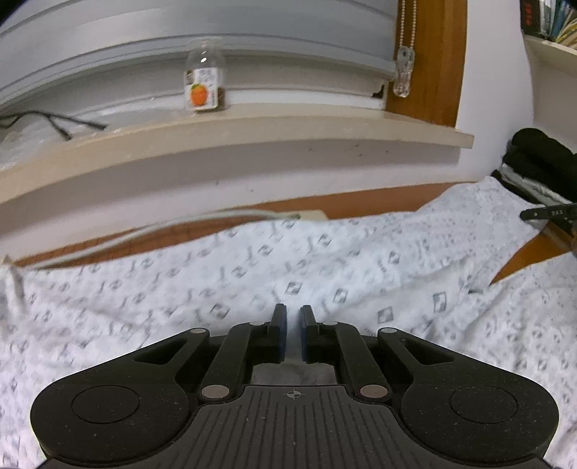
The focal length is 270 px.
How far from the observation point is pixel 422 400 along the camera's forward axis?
5.2 centimetres

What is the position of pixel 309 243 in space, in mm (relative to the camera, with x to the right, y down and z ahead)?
(13, -2, 234)

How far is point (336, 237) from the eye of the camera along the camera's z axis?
0.24m

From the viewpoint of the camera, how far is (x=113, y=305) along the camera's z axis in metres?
0.16

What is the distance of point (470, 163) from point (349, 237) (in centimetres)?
44.9

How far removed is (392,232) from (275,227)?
0.369 feet

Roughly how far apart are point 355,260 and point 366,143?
8.27 inches

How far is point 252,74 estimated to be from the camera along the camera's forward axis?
0.31m

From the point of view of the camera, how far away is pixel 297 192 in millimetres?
338

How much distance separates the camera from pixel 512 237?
0.990ft

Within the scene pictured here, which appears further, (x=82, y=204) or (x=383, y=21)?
(x=383, y=21)

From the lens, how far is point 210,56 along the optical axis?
8.75 inches

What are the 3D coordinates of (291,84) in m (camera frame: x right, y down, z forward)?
(-0.005, -0.237, 0.345)

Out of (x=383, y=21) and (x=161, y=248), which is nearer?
(x=161, y=248)

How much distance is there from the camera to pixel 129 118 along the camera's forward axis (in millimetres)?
223

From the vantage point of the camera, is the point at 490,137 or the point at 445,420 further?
the point at 490,137

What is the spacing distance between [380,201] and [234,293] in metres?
0.26

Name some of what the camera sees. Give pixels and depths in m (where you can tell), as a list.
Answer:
- cloth (325, 260)
- jar (204, 85): 0.232 m
- wooden bench (364, 202): 0.348 m
- sill (252, 130): 0.231 m
